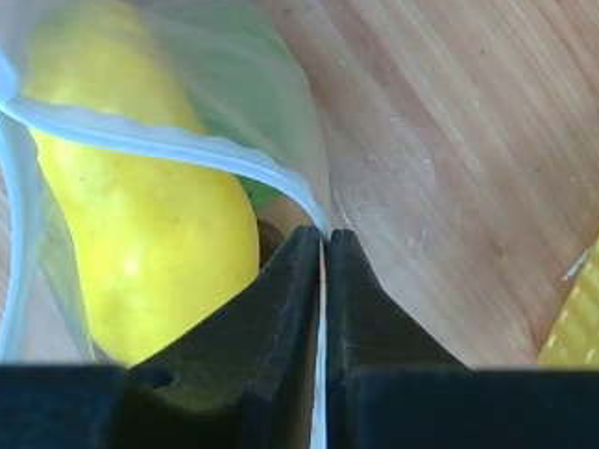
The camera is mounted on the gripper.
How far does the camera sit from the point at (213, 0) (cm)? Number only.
35.2
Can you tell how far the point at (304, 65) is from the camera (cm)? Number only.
37.2
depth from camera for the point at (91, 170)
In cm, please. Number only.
19.0
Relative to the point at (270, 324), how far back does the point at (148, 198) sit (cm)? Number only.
9.6
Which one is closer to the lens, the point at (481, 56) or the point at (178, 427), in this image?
point at (178, 427)
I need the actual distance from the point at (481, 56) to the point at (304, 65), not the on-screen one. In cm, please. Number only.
9.5
